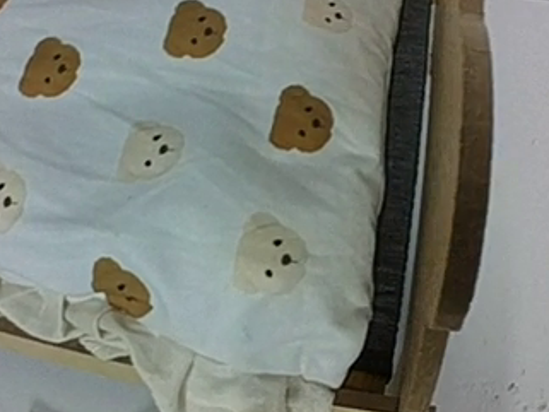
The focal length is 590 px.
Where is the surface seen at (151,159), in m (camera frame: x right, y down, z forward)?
(-0.061, -0.023, 0.285)

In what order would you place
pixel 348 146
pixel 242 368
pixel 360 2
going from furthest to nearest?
1. pixel 360 2
2. pixel 348 146
3. pixel 242 368

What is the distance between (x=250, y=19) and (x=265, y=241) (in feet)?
0.457

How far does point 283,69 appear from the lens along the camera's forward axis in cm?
31.8

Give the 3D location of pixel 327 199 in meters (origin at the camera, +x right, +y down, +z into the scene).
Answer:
(0.026, -0.003, 0.287)

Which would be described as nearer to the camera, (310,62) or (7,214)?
(7,214)

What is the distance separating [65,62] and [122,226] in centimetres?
11.0

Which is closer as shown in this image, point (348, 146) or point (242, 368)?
point (242, 368)

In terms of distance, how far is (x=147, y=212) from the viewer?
27.2cm

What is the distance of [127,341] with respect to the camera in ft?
0.911

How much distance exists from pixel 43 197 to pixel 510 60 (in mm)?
428

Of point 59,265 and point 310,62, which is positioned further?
point 310,62

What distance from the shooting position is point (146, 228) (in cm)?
26.9

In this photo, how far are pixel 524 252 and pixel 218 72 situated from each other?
0.258 metres

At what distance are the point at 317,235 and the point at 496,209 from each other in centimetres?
21.6

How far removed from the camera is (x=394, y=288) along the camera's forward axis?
300 millimetres

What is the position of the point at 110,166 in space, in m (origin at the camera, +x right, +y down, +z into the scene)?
(-0.082, -0.020, 0.285)

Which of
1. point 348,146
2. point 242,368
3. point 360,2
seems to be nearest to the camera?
point 242,368

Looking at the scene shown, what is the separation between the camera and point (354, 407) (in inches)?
10.69

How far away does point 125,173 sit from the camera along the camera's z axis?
283 millimetres

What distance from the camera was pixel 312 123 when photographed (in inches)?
12.13

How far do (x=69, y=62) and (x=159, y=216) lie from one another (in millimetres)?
113

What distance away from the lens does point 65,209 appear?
0.275m
